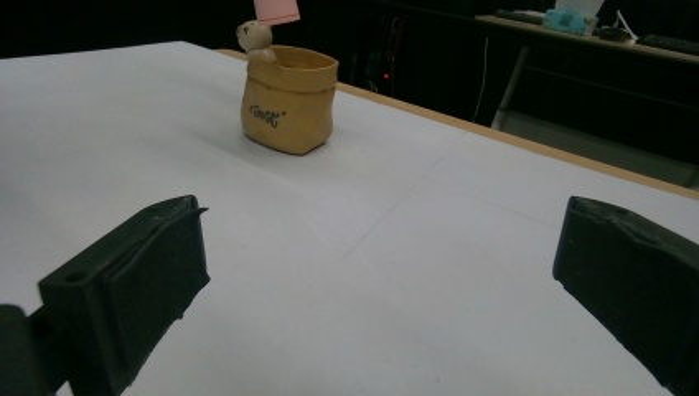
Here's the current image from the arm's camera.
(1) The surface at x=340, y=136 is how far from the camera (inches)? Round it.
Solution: 15
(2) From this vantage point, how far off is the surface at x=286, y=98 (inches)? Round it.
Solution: 11
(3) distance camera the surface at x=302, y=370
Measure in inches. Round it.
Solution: 6
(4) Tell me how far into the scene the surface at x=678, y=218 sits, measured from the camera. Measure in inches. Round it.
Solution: 12
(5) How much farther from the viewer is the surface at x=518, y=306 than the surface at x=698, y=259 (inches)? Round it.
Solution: 6
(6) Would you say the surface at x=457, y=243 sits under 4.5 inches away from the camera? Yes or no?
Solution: no
